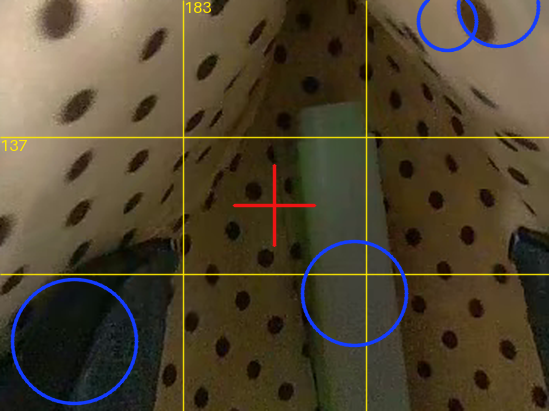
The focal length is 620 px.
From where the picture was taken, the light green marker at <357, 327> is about 122mm away.
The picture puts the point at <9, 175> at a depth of 67mm.
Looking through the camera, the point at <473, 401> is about 136mm away.
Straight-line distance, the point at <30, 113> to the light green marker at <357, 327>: 79mm.
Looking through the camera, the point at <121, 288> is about 79mm away.
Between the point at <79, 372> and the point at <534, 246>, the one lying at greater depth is the point at <534, 246>.
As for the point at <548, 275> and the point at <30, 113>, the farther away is the point at <548, 275>.
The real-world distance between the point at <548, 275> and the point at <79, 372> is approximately 64mm.
